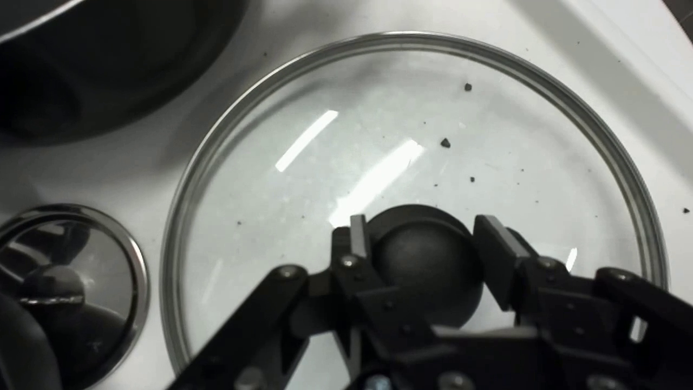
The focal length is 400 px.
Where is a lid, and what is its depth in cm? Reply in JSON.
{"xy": [403, 118], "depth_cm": 23.8}
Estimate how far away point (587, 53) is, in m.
0.242
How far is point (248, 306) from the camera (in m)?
0.103
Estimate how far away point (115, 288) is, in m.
0.216
